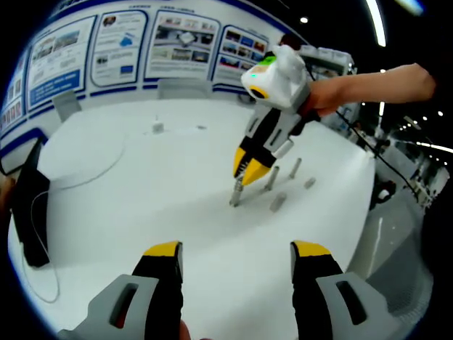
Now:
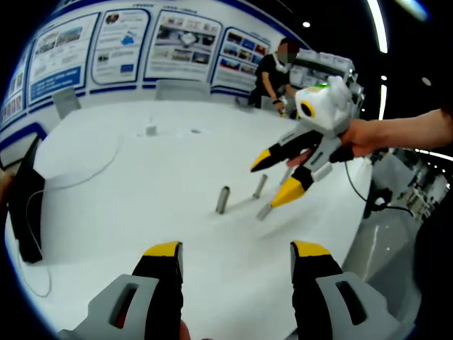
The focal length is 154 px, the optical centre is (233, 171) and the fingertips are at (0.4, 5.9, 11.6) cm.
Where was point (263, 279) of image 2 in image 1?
[266, 277]
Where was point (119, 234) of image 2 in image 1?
[123, 234]
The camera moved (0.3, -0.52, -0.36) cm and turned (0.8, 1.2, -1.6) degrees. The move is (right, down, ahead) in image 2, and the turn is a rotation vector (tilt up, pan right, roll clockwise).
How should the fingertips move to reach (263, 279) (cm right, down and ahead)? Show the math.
In image 1: (266, 277)
Lens distortion: too large to triangulate
Depth by eye ≈ 18.1 cm
Right of the camera ≈ 4.3 cm
Down from the camera ≈ 15.7 cm
From the fingertips = (right, down, depth) − fingertips = (4.3, 15.7, 18.1) − (0.4, 5.9, 11.6) = (3.9, 9.8, 6.5) cm
Between the fingers? no
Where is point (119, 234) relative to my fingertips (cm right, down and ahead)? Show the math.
In image 1: (123, 234)
Lens distortion: too large to triangulate
Depth by eye ≈ 17.3 cm
Right of the camera ≈ -17.5 cm
Down from the camera ≈ 9.7 cm
From the fingertips = (right, down, depth) − fingertips = (-17.5, 9.7, 17.3) − (0.4, 5.9, 11.6) = (-17.9, 3.8, 5.7) cm
Between the fingers? no
